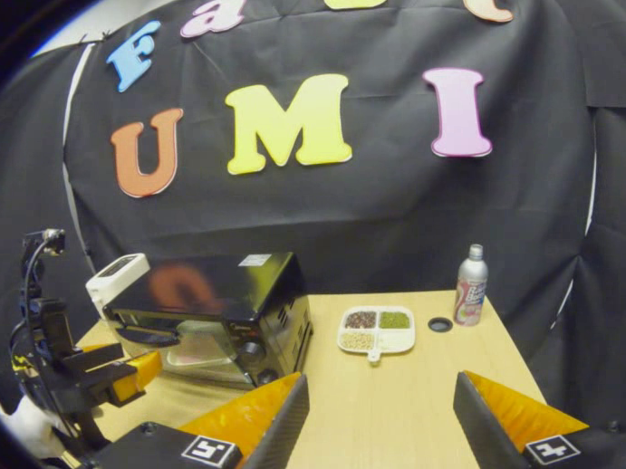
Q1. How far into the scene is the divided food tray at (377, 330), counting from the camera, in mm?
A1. About 559 mm

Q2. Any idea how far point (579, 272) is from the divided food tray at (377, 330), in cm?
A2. About 75.3 cm

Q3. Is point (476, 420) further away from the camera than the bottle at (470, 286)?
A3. No

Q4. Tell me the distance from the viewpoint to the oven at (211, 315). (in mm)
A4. About 380 mm

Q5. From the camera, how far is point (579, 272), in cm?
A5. About 65.3 cm

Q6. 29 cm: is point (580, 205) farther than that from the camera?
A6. Yes

